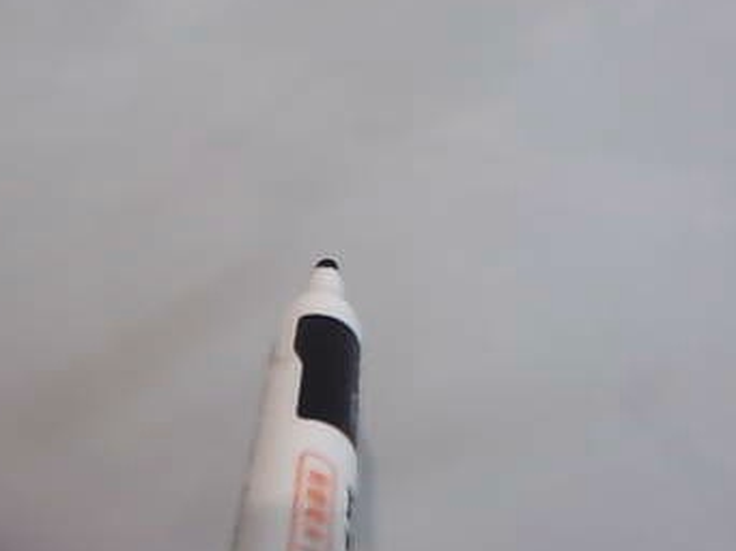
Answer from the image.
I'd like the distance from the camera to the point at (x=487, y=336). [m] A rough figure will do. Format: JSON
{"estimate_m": 0.28}
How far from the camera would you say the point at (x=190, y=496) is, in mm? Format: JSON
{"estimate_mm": 359}
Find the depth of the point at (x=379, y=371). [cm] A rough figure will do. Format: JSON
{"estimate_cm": 30}
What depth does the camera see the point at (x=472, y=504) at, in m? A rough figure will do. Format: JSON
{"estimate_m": 0.31}
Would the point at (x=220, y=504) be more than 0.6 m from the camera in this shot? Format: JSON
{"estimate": false}
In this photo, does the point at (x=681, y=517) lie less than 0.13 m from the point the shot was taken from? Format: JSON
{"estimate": false}
